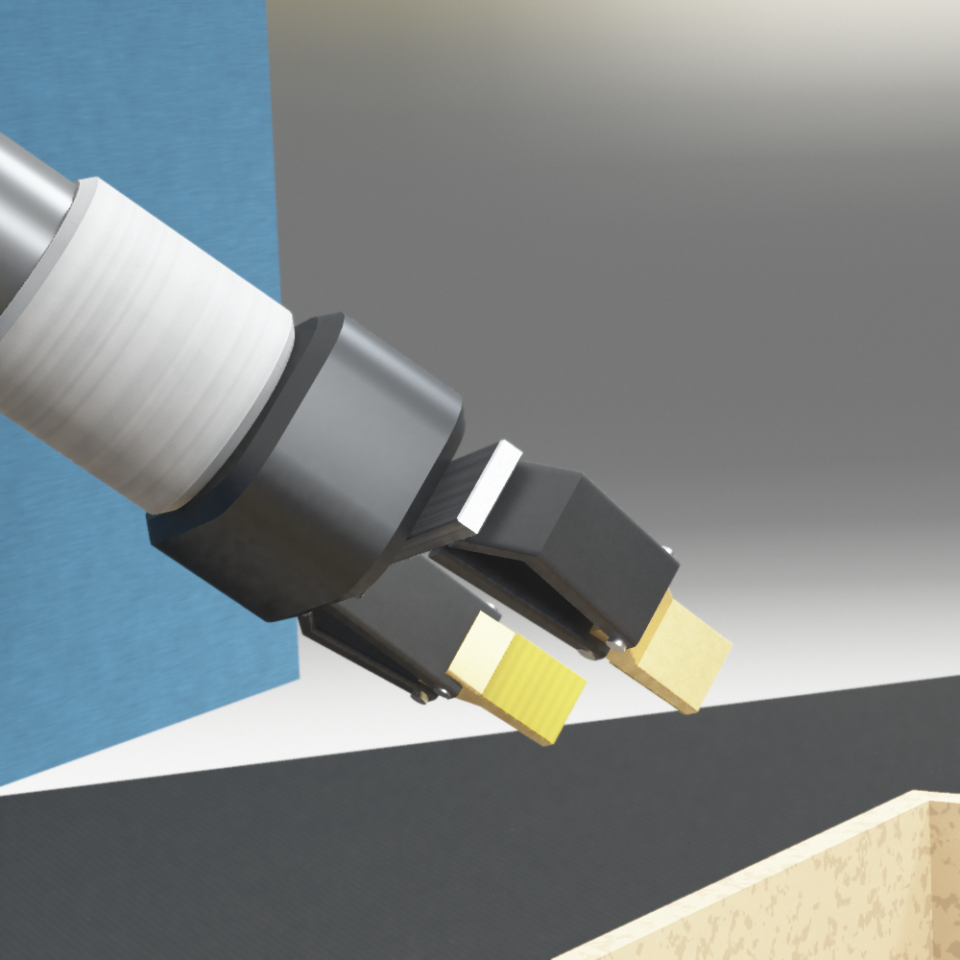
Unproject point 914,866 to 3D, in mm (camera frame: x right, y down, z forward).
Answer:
(101, 89, 875)

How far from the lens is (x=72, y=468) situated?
5531 millimetres

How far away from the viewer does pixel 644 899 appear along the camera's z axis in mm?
4595

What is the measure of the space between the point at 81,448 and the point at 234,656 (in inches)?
201.32

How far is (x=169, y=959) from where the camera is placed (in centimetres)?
440.9

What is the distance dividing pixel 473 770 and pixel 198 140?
1.116m

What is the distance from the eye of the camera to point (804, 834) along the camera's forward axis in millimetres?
4891

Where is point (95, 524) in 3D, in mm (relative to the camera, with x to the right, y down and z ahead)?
(-569, 66, 5588)

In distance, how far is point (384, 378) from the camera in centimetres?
84.1

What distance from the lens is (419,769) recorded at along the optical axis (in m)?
5.391

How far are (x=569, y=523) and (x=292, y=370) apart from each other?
7.4cm

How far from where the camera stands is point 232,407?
83.5 cm

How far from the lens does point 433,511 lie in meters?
0.836

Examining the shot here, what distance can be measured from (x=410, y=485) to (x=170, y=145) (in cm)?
494.7

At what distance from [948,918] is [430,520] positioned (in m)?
0.160

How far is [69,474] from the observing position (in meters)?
5.525

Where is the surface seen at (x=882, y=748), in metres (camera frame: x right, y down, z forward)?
(0.575, 0.383, 5.396)

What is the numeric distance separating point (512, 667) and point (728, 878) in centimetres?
12.4
